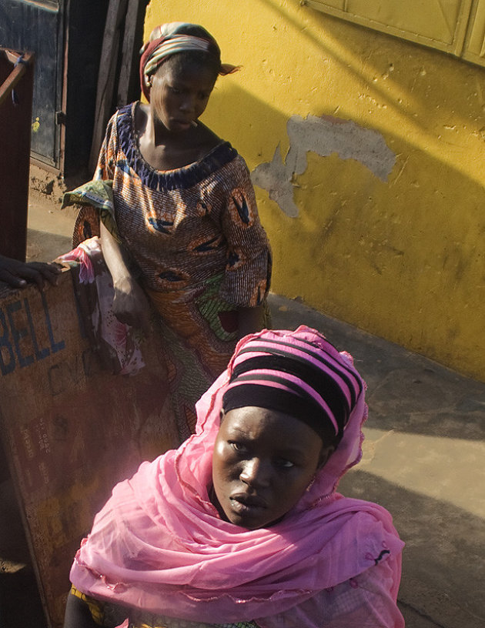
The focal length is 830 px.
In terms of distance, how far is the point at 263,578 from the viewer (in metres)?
1.96

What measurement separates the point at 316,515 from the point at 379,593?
226mm

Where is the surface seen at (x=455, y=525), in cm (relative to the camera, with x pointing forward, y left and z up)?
(395, -101, -101)

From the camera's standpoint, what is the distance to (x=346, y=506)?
2.01 metres

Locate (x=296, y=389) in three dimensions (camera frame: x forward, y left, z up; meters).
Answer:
(1.83, -0.12, -0.17)

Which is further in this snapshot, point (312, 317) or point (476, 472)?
point (312, 317)

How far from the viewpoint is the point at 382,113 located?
504 centimetres

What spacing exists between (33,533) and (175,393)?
822 millimetres

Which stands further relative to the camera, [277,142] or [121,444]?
[277,142]

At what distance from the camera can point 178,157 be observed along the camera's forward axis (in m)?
3.04

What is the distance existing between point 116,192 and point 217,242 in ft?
1.44

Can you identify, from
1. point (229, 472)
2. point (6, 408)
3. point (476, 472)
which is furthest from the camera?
point (476, 472)

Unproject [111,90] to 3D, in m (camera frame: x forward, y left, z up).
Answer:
(7.21, 1.14, 1.95)

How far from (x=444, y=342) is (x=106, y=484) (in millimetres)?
2627

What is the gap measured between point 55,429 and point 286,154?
118 inches

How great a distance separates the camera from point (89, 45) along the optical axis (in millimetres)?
7125

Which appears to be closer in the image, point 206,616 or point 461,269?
point 206,616

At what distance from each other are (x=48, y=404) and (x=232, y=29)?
336 cm

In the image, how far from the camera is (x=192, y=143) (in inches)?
120

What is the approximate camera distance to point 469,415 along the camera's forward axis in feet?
15.8

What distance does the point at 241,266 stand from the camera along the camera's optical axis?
10.2 feet

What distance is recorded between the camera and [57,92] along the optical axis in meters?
7.28

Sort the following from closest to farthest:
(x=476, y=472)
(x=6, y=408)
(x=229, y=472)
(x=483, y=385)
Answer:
1. (x=229, y=472)
2. (x=6, y=408)
3. (x=476, y=472)
4. (x=483, y=385)
